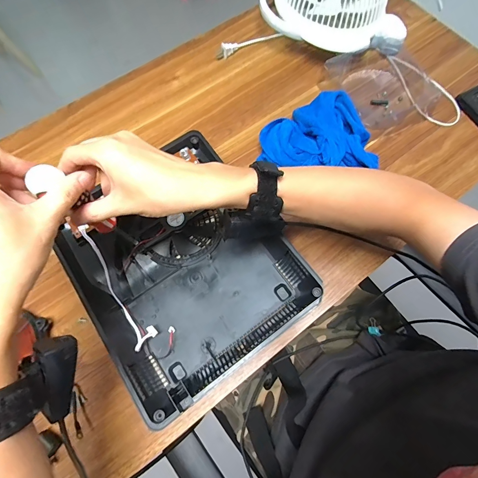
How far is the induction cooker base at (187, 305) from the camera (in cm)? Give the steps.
Edges: (63, 227), (167, 426)
True span ≈ 32.9 cm
Span in pixels = √((167 − 63)² + (426 − 227)²) = 225 px
Focal length ≈ 310 px
Distance from the camera = focal length × true span ÷ span in pixels = 310 × 32.9 ÷ 225 = 45.3 cm
